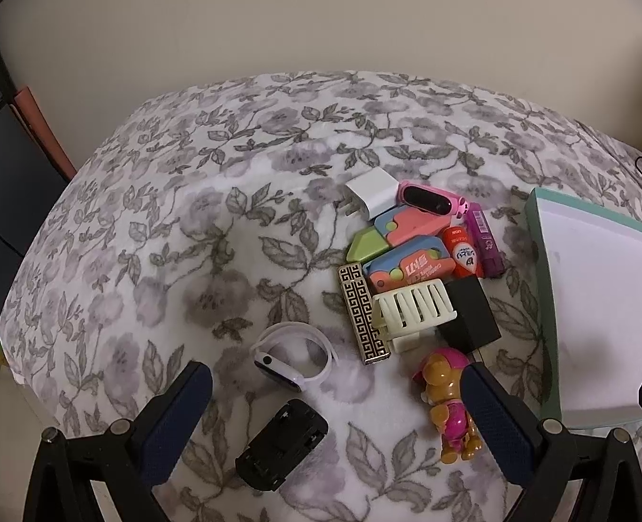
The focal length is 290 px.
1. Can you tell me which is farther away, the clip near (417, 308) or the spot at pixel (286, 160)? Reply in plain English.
Of the pair the clip near (417, 308) and the spot at pixel (286, 160), the one farther out is the spot at pixel (286, 160).
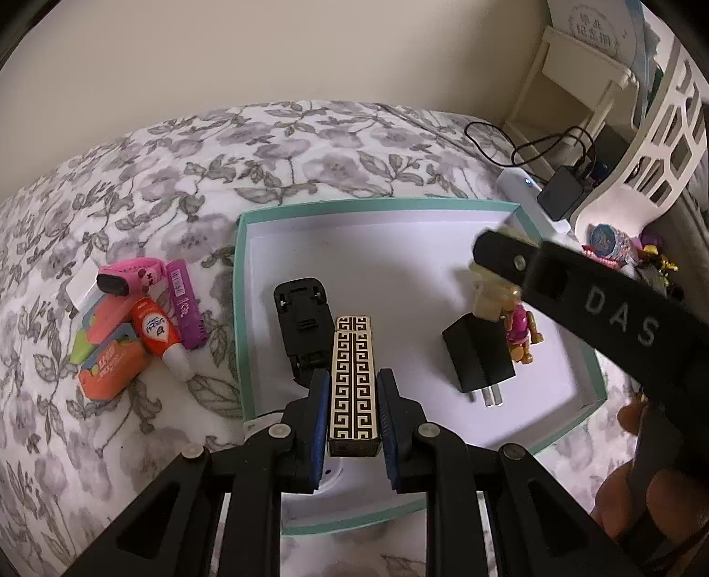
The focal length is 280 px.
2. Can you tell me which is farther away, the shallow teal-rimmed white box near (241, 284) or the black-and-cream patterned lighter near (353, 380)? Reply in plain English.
Of the pair the shallow teal-rimmed white box near (241, 284) and the black-and-cream patterned lighter near (353, 380), the one farther out is the shallow teal-rimmed white box.
